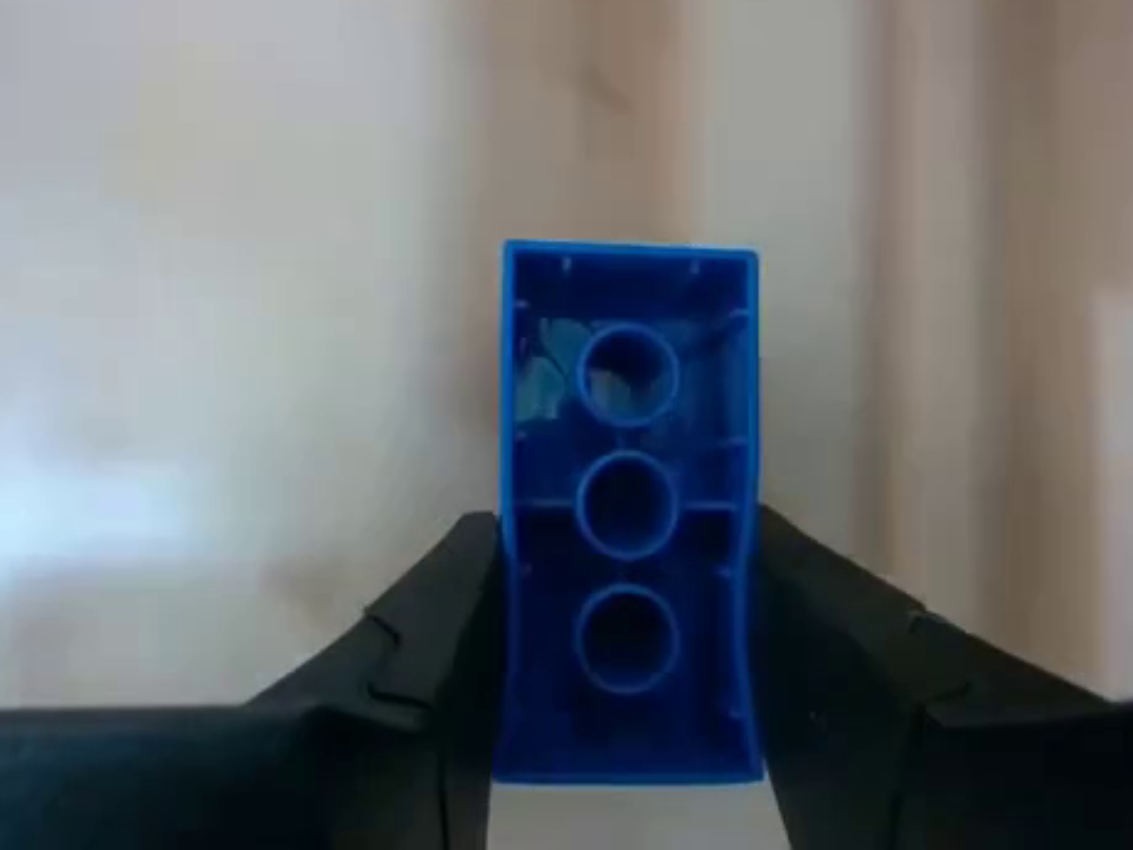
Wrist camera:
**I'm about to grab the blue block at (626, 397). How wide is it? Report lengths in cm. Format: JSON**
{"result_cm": 3.0}

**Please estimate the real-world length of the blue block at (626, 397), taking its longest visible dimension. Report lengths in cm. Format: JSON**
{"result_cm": 6.5}

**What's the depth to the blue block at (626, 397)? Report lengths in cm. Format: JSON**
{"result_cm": 10.7}

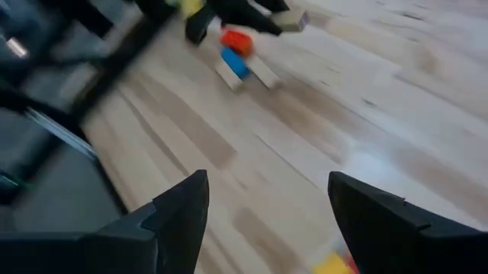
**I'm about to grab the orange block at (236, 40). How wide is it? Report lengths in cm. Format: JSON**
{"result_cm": 3.8}

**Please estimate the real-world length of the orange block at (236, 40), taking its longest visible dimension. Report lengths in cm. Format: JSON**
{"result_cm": 6.9}

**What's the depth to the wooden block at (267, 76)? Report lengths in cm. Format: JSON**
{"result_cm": 46.0}

